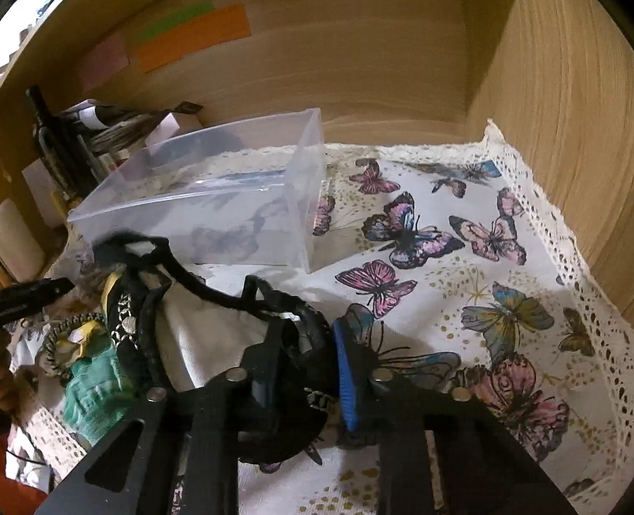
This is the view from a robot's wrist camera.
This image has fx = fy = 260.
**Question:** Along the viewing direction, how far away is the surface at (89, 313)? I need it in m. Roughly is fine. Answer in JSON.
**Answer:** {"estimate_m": 0.14}

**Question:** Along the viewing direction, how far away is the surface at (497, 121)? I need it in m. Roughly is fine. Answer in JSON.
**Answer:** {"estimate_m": 0.23}

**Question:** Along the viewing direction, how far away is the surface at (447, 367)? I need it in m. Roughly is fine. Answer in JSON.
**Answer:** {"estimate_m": 0.12}

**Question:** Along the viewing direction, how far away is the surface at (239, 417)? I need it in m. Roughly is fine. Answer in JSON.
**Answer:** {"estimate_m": 0.06}

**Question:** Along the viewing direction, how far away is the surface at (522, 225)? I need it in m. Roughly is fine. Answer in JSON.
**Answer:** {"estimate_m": 0.19}

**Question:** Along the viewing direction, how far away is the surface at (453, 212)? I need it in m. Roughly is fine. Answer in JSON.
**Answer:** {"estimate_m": 0.20}

